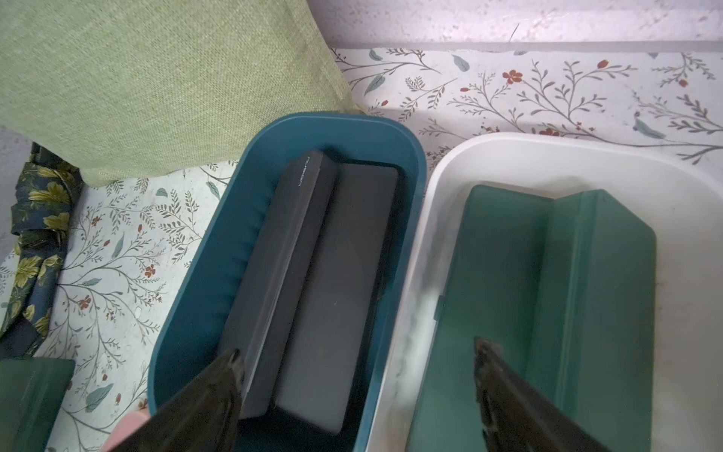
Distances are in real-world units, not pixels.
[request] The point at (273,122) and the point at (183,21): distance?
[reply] 3.5 in
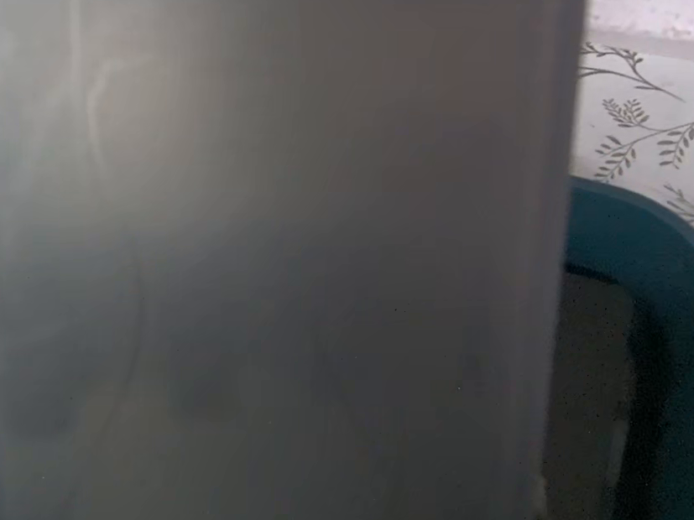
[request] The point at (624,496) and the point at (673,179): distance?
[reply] 6.6 in
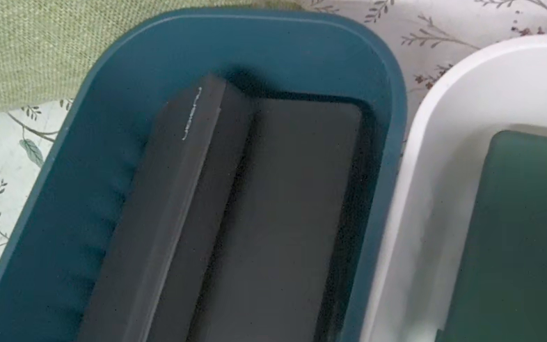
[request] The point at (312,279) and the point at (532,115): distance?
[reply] 4.7 in
